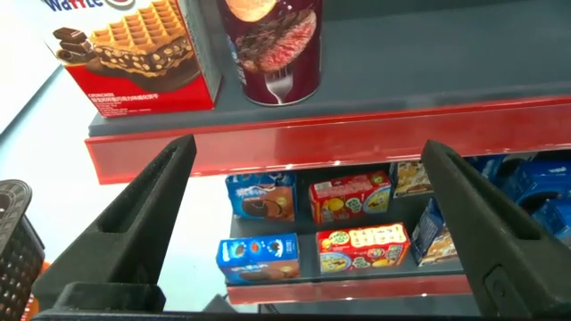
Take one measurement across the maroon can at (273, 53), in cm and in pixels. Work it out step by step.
Real size: about 6.2 cm
Opposite edges: (231, 53), (319, 53)
Apparent size = 319 - 231 = 88 px
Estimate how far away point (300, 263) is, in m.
0.490
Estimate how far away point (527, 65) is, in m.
0.230
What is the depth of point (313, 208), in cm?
50.5
